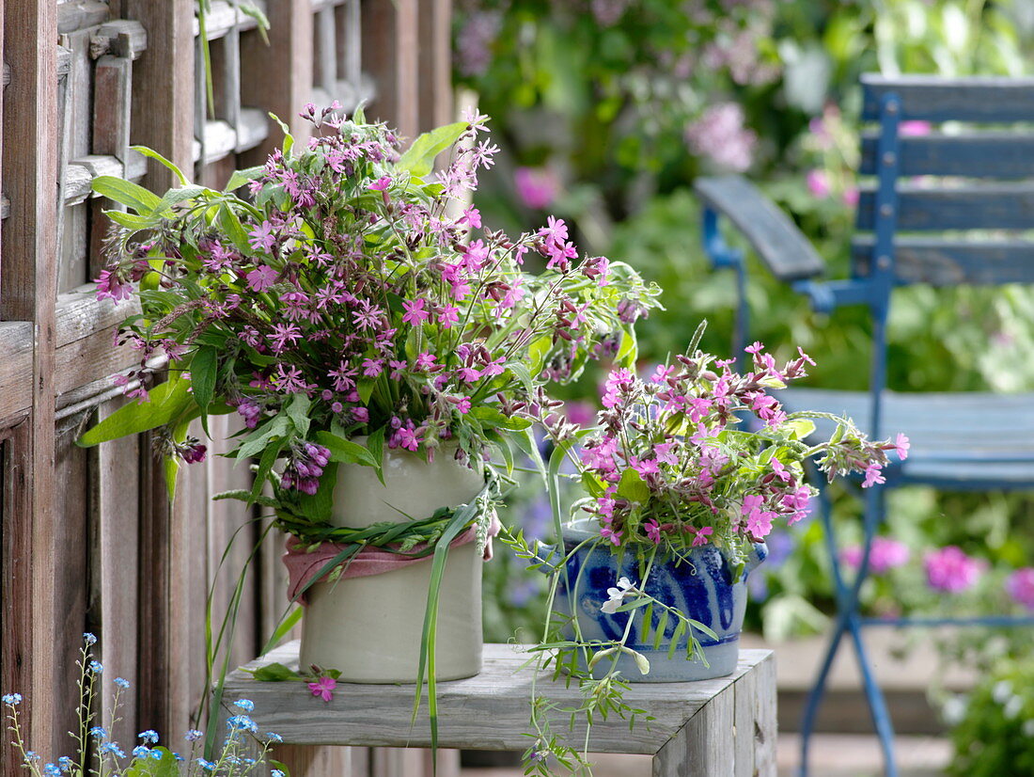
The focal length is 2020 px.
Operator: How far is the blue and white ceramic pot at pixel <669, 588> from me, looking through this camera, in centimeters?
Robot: 156.7 centimeters
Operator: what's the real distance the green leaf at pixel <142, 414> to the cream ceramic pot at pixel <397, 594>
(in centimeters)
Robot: 24.4 centimeters
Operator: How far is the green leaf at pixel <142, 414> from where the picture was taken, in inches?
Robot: 61.3 inches
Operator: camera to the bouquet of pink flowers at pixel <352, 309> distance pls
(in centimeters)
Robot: 151.4 centimeters
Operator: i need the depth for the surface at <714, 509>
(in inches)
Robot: 60.5 inches
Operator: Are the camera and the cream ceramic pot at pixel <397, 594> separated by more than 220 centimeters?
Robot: Nope
